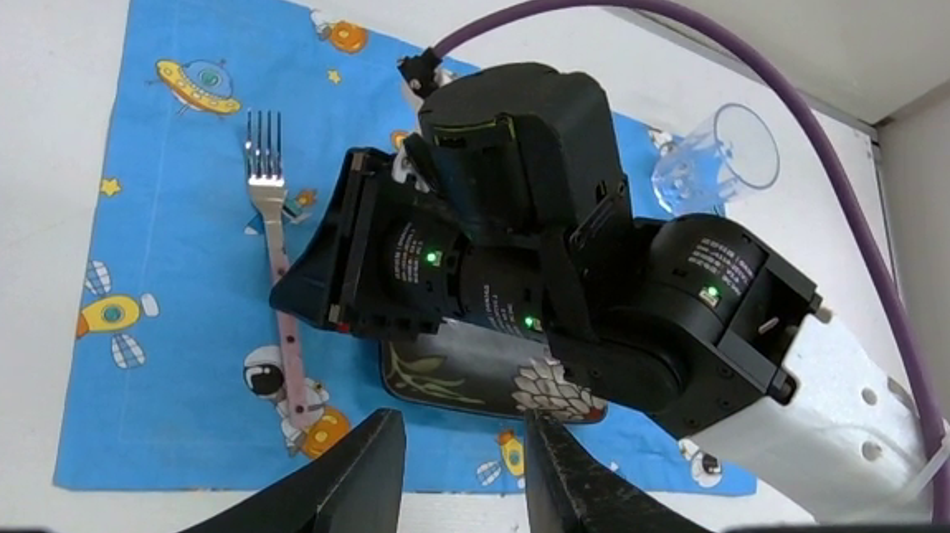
Tapping the cup on its left edge sends it which way, toward the centre or away from the centre of the image?
A) away from the centre B) toward the centre
A

Would cropping away the left half of this picture keep the cup in view?
A) yes B) no
A

